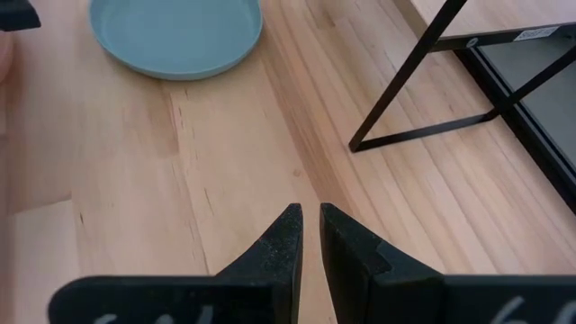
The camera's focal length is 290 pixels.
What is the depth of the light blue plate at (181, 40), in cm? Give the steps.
Physical size: about 16.5 cm
Edge pixels: (97, 40), (256, 40)
Size in pixels = 256 - 97 = 159 px
Distance from the camera = focal length * physical size / size in pixels = 290 * 16.5 / 159 = 30.1 cm
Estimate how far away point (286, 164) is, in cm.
28.3
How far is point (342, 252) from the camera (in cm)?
7.7
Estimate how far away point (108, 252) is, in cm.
22.5
